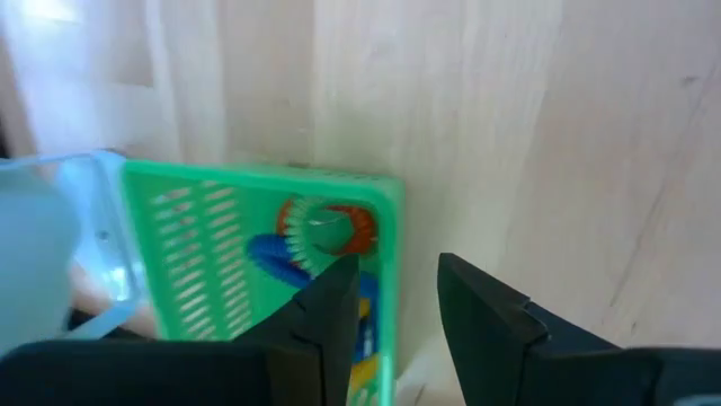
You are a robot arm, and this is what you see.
Counting only the direction the gripper points, the green basket at (204, 243) is ahead of the jaw tips by 6.9 centimeters.
To center on the green basket at (204, 243), the arm must translate left.
